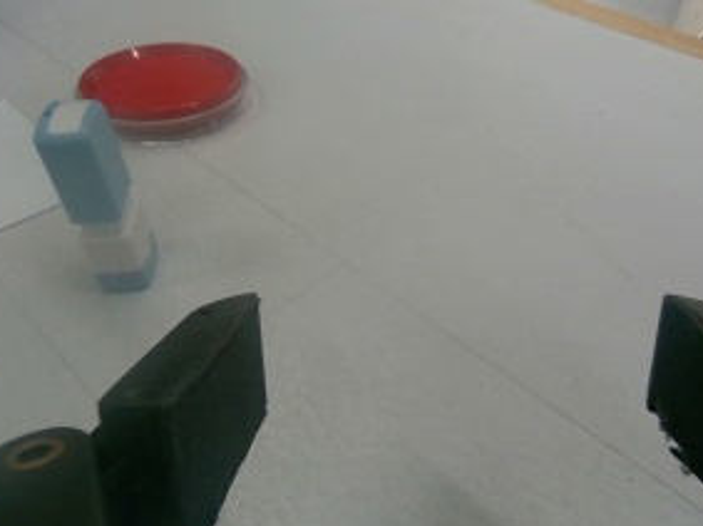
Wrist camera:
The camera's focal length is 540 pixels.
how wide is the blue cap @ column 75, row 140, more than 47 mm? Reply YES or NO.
NO.
